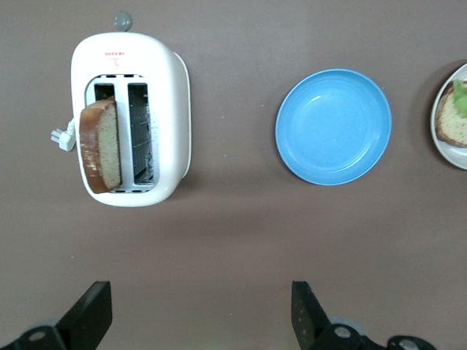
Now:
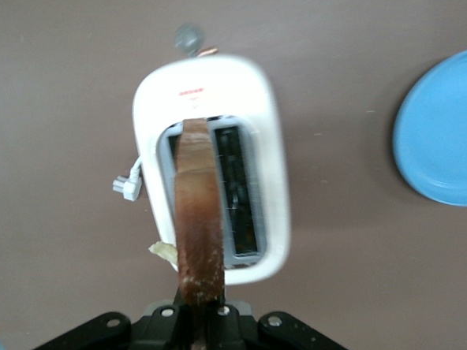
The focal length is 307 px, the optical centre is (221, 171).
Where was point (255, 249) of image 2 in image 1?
[151, 180]
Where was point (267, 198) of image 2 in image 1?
[160, 139]
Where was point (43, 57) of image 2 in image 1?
[6, 18]
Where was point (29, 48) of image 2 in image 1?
out of view
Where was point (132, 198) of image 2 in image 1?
[67, 148]
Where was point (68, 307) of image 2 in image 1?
out of view
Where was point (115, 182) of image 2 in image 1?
[53, 132]
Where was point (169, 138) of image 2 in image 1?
[96, 86]
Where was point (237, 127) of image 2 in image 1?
[146, 86]
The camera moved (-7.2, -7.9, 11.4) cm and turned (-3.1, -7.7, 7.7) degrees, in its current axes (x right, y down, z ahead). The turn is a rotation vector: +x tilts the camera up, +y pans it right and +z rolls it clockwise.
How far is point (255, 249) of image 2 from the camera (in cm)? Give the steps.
In image 1: (151, 180)
Lens distortion: small
Without the rotation = (151, 180) rotated by (3.1, 7.7, -7.7) degrees = (194, 170)
Shift in y = 170 − 249 = -79 px
Pixels from centre = 170 − 171 = -1 px
Depth = (focal length × move down − pixels from centre × move ahead) ÷ shift = (307 × (-7.9) − (-1) × 11.4) ÷ (-79) = (-2425.3 − (-11.4)) ÷ (-79) = -2413.9 ÷ (-79) = 30.6 cm
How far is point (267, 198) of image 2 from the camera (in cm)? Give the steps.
In image 1: (160, 139)
Lens distortion: small
Without the rotation = (160, 139) rotated by (3.1, 7.7, -7.7) degrees = (197, 129)
Shift in x = 197 − 267 = -70 px
Pixels from centre = 197 − 221 = -24 px
Depth = (focal length × move right − pixels from centre × move ahead) ÷ shift = (307 × (-7.2) − (-24) × 11.4) ÷ (-70) = (-2210.4 − (-273.6)) ÷ (-70) = -1936.8 ÷ (-70) = 27.7 cm
